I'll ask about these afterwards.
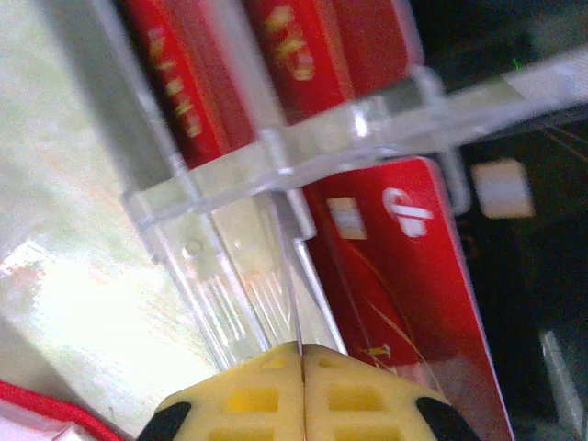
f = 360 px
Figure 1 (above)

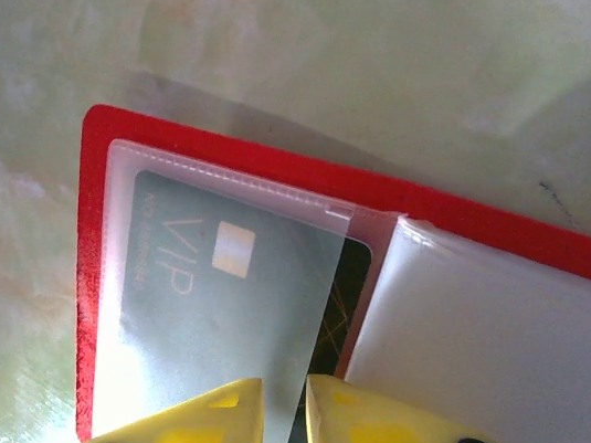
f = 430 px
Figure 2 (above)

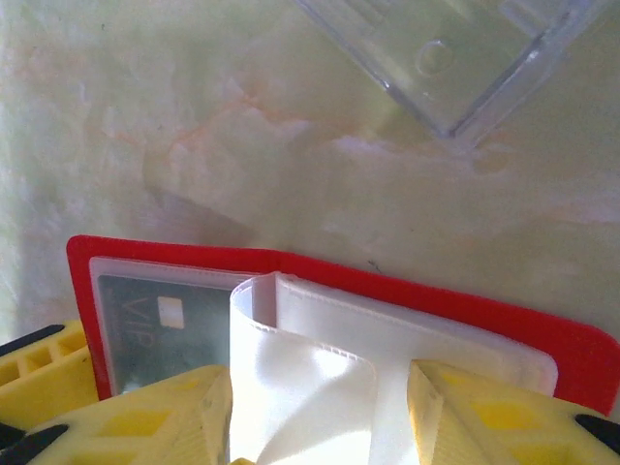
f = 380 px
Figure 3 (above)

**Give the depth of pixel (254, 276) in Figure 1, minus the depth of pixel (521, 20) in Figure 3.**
8.7 centimetres.

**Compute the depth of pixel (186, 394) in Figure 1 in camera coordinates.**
Approximately 6.7 centimetres.

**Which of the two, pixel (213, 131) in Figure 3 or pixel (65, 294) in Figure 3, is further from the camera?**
Pixel (65, 294) in Figure 3.

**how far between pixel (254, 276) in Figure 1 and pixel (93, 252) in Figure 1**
Approximately 6.8 centimetres.

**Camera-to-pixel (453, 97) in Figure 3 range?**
Approximately 8.2 centimetres.

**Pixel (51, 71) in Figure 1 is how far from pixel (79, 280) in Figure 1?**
Approximately 8.3 centimetres.

